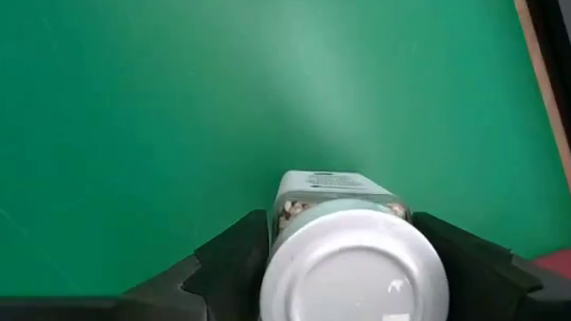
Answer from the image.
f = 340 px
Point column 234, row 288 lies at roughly 7 centimetres from the camera.
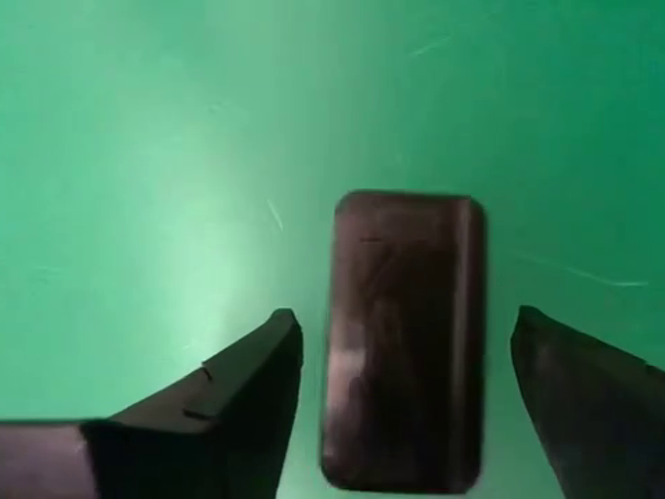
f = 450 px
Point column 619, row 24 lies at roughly 18 centimetres from the camera.
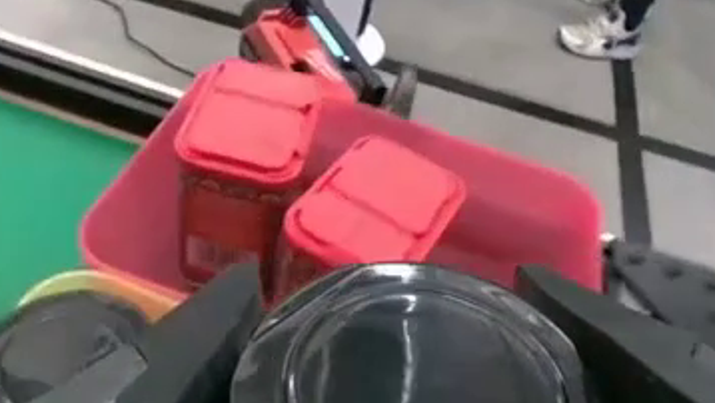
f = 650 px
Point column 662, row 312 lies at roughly 31 centimetres from the camera.
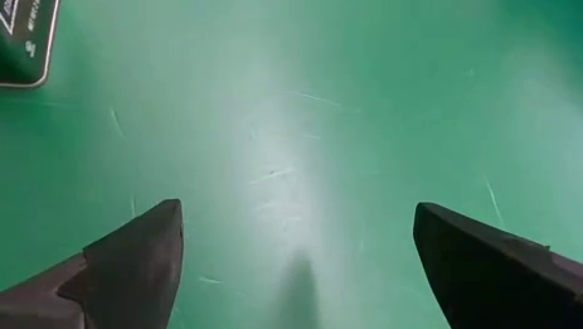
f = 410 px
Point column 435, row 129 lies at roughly 20 centimetres from the camera.
